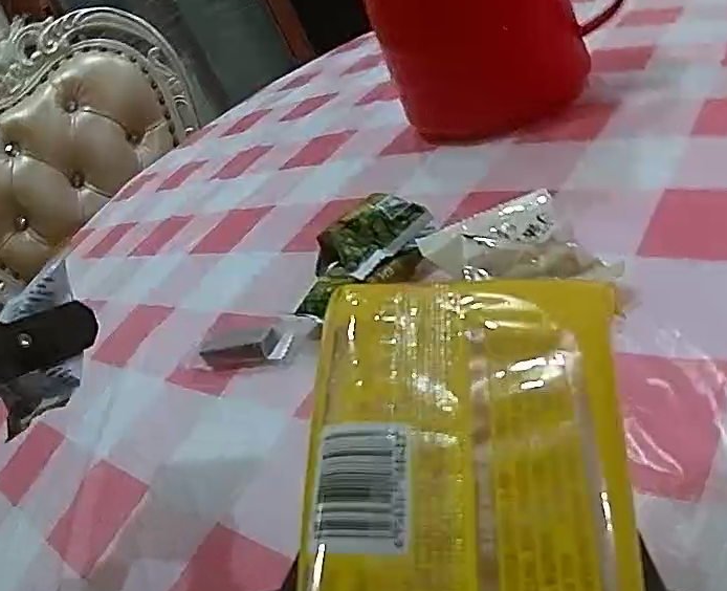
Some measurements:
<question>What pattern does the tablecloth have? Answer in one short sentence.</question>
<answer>It has a red, pink and white checked pattern.</answer>
<question>What's the camera depth reading for the small box near (246, 348)?</question>
<answer>12.4 in</answer>
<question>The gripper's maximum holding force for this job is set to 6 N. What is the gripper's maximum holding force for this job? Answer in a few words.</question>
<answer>6 N</answer>
<question>Can you tell how far the pack near (466, 521) is from the camera?</question>
<answer>3.6 in</answer>
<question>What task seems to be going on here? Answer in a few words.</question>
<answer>Picking up or moving a package</answer>
<question>In three-dimensional space, how far apart are the small box near (246, 348) and the point at (7, 152)?</question>
<answer>36.2 in</answer>
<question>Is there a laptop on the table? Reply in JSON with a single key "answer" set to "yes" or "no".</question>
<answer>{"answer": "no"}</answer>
<question>Between the point at (271, 24) and the point at (335, 30), which is nearer the lens?</question>
<answer>the point at (271, 24)</answer>
